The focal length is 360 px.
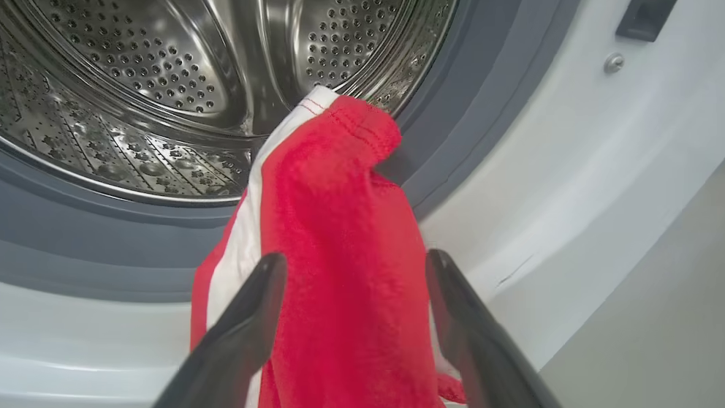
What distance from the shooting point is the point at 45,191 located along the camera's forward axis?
20.7cm

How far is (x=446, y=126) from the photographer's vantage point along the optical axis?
17.6 centimetres

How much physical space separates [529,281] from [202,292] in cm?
20.4

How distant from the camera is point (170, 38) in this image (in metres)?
0.421

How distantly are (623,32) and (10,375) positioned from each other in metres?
0.385

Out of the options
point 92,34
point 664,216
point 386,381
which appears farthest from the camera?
point 92,34

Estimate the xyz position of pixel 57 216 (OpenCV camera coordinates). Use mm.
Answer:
(-177, 7, 197)

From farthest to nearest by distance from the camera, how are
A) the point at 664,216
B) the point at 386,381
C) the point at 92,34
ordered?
the point at 92,34
the point at 664,216
the point at 386,381

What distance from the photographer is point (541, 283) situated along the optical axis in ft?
0.800

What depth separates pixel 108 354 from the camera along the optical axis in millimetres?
227

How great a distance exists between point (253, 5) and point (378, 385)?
1.391 ft

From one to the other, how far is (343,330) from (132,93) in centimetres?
44.2

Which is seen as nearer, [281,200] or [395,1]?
[281,200]

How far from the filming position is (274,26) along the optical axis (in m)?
0.423

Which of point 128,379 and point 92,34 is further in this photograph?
point 92,34

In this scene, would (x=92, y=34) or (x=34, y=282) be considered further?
(x=92, y=34)

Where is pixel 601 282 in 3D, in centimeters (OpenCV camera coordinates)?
(17.7, 5.8, 26.5)

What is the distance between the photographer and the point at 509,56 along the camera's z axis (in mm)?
151

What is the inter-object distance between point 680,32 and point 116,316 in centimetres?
33.3

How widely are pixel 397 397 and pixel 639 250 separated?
0.207 meters

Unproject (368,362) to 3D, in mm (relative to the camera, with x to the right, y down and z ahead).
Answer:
(3, 68, 152)

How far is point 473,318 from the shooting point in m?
0.075

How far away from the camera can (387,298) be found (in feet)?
0.503
